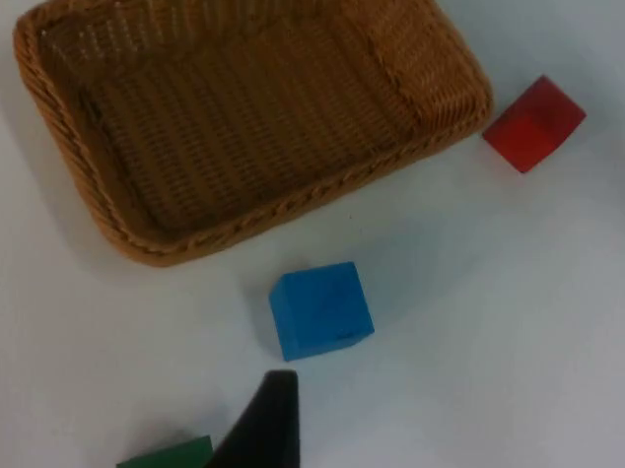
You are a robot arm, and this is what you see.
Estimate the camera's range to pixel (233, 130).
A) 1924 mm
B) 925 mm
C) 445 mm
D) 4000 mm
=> C) 445 mm
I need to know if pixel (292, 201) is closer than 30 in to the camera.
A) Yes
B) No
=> A) Yes
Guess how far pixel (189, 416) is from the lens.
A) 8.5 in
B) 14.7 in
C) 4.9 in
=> B) 14.7 in
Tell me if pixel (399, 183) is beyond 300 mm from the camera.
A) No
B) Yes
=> B) Yes
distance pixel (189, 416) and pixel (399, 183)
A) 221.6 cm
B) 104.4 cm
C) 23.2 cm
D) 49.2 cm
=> C) 23.2 cm
